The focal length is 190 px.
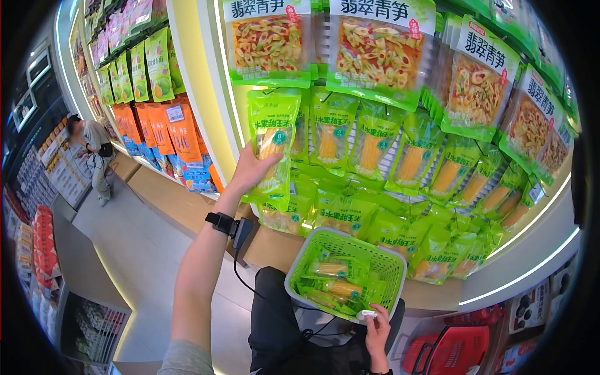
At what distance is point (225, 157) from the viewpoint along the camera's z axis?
622 mm

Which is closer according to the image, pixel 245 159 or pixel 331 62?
pixel 331 62

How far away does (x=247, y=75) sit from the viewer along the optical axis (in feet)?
1.239

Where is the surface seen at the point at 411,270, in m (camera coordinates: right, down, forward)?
(0.462, 0.358, 0.601)

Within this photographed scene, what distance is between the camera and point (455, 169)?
0.399 m

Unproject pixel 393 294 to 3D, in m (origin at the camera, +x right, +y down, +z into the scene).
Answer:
(0.343, 0.399, 0.524)

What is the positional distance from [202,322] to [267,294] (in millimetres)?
341

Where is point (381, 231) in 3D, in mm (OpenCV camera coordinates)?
(294, 172, 593)

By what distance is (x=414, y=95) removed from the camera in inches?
11.40

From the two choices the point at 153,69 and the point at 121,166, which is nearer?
the point at 153,69

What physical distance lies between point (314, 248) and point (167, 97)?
76.5 cm

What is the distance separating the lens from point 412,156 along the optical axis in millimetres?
441

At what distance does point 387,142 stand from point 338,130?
134mm

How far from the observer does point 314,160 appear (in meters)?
0.617

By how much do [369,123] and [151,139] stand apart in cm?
91.9

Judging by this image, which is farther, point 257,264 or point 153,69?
point 257,264

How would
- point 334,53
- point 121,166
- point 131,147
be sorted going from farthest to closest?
point 121,166 → point 131,147 → point 334,53

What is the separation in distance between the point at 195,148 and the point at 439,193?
0.847 metres

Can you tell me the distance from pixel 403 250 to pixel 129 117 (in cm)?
143.7

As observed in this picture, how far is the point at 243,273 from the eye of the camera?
3.482ft

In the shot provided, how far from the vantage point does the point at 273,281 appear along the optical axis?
59.9cm

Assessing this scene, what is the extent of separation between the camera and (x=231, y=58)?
1.173 feet

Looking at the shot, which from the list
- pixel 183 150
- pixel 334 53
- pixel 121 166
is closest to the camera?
pixel 334 53
